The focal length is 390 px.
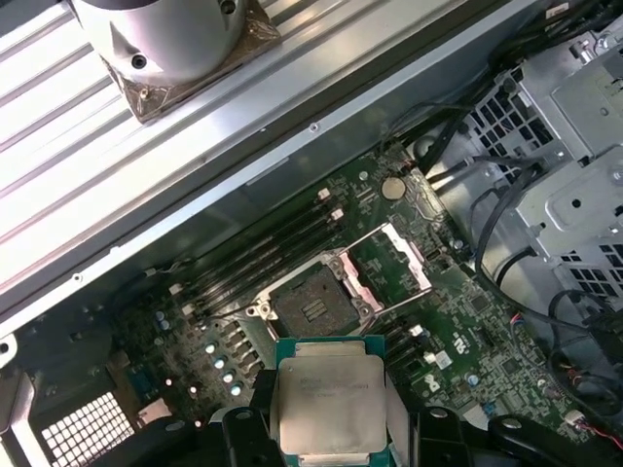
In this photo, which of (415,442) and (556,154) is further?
(556,154)

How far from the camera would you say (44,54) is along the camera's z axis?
38.1 cm

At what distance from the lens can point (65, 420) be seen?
24.1 centimetres

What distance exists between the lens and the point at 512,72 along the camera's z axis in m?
0.27

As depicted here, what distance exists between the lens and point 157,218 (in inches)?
7.46

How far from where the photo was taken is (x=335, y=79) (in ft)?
1.20

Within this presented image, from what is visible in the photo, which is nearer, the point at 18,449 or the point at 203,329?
the point at 18,449

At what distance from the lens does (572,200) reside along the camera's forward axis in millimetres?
252

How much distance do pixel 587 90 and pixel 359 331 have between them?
23.9cm

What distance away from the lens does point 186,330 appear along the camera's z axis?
1.091 feet

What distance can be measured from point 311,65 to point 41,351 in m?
0.32

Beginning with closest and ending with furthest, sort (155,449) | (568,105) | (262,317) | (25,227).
(155,449), (568,105), (262,317), (25,227)

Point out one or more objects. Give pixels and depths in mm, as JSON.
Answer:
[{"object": "raised cover", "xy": [389, 261], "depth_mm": 333}, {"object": "cpu", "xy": [326, 403], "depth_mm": 153}]

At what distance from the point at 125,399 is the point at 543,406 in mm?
343

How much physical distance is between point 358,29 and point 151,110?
213 mm

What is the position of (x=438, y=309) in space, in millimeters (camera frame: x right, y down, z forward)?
(111, 62, 329)

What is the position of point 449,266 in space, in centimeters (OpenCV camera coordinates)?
(11.8, 2.4, 32.4)

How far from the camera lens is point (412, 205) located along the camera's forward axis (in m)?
0.34
